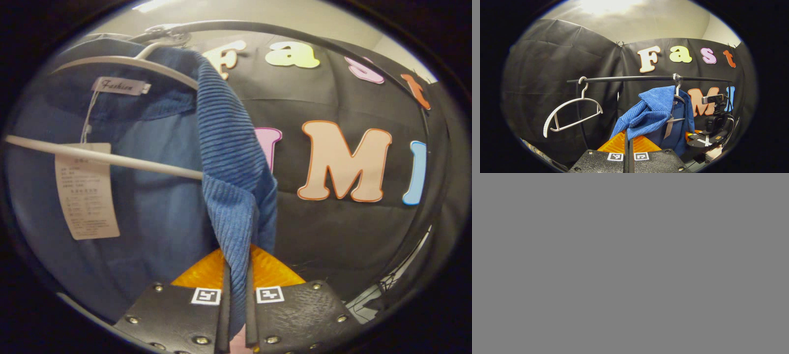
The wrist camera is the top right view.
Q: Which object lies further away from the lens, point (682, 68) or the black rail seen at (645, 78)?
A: Point (682, 68).
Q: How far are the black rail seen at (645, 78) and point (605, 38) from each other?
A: 85.2 centimeters.
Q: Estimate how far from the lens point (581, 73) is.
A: 52.6 centimeters.
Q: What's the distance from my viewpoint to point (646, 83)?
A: 83.2 centimeters.
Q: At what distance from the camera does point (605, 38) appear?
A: 77.3 centimeters.
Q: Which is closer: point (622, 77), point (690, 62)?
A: Point (622, 77).
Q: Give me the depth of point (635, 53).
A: 93.5 centimeters.
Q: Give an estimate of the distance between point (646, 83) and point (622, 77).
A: 57.9 centimeters.
